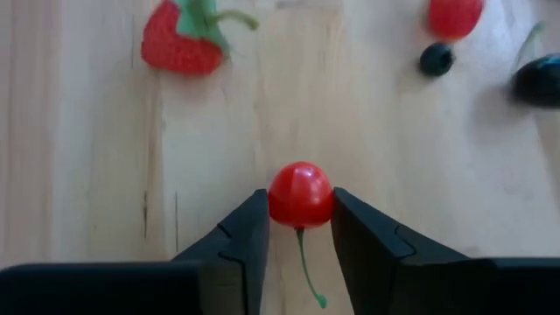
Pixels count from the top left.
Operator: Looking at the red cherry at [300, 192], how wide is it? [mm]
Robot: I'd say 23 mm.
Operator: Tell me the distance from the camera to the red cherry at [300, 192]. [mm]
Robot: That's 96 mm.
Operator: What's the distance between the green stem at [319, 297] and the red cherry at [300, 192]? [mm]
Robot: Around 49 mm, point to point.
